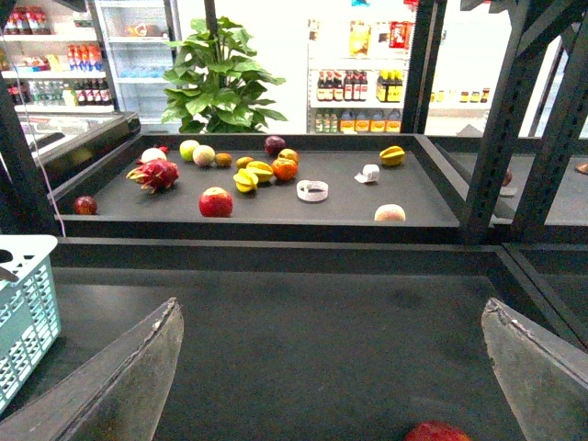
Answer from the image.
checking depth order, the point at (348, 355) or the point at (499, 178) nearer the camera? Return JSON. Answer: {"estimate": "point at (348, 355)"}
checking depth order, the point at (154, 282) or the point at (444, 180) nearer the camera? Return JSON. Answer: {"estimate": "point at (154, 282)"}
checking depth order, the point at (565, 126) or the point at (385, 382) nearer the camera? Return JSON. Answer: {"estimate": "point at (385, 382)"}
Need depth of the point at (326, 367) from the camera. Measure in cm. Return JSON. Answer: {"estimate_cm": 61}
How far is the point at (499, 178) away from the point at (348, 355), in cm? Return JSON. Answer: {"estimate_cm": 47}
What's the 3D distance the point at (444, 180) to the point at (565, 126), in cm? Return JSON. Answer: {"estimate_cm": 46}
